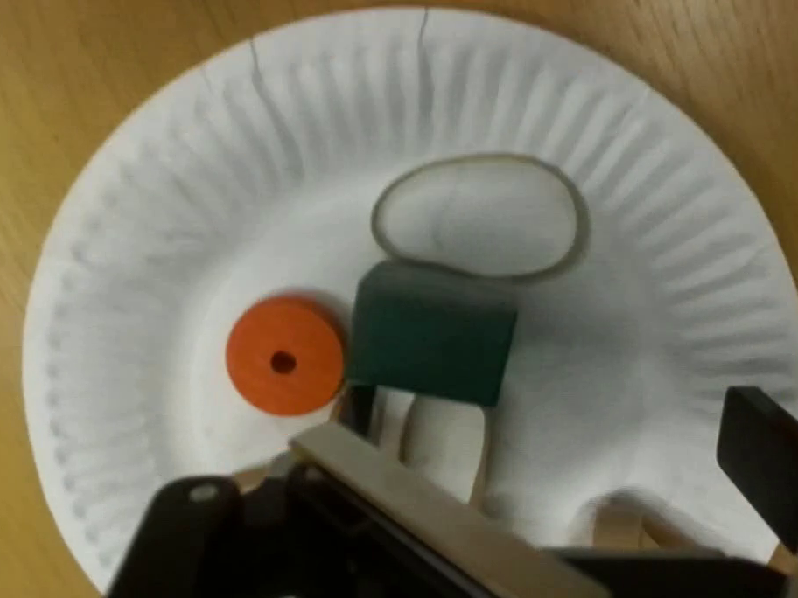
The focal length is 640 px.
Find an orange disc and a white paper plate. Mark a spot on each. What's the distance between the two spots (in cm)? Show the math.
Orange disc: pixel (285, 337), depth ≈ 19.2 cm
White paper plate: pixel (212, 219), depth ≈ 19.1 cm
Gap across the image ≈ 4.1 cm
Depth gap = 19.2 - 19.1 = 0.1 cm
Straight-line distance = √(gap across the image² + depth gap²) = √(4.1² + 0.1²) = 4.1 cm
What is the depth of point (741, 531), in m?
0.196
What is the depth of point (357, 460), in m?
0.117
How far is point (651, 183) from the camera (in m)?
0.177
